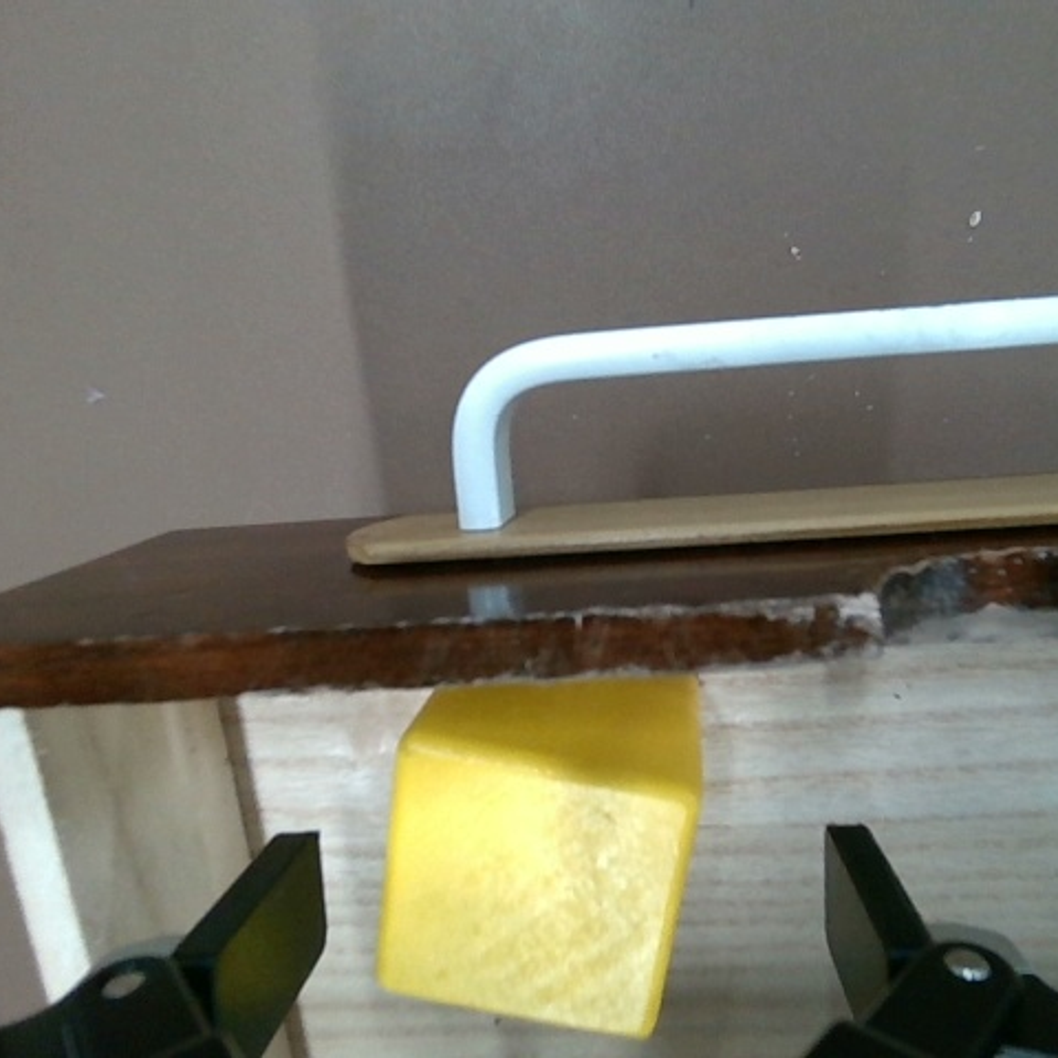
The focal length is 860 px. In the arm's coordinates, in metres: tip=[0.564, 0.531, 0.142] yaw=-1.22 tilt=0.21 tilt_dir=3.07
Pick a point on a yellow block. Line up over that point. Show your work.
Yellow block: pixel (547, 854)
Where the gripper would land: (575, 842)
Offset right in the image ~ 0.000 m
Offset up in the image ~ 0.018 m
Image right, in the arm's axes = (cos(yaw), sin(yaw)) = (cos(-1.22), sin(-1.22)) = (0.344, -0.939)
Image up, in the arm's axes = (-sin(yaw), cos(yaw)) = (0.939, 0.344)
Move = offset right * image right + offset up * image up = 0.000 * (0.344, -0.939) + 0.018 * (0.939, 0.344) = (0.017, 0.006) m
New position = tip + move = (0.564, 0.531) + (0.017, 0.006) = (0.581, 0.537) m
Distance to move = sqrt(0.017**2 + 0.006**2) = 0.018 m
Lined up to begin with (within 0.02 m)? 0.018 < 0.02, so yes
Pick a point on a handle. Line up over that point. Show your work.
Handle: pixel (803, 342)
Where the gripper would land: (575, 842)
Offset right in the image ~ 0.039 m
Offset up in the image ~ 0.094 m
Image right, in the arm's axes = (cos(yaw), sin(yaw)) = (cos(-1.22), sin(-1.22)) = (0.344, -0.939)
Image up, in the arm's axes = (-sin(yaw), cos(yaw)) = (0.939, 0.344)
Move = offset right * image right + offset up * image up = 0.039 * (0.344, -0.939) + 0.094 * (0.939, 0.344) = (0.102, -0.004) m
New position = tip + move = (0.564, 0.531) + (0.102, -0.004) = (0.666, 0.527) m
Distance to move = sqrt(0.102**2 + (-0.004)**2) = 0.102 m
Lined up to begin with (within 0.02 m)? 0.102 >= 0.02, so no
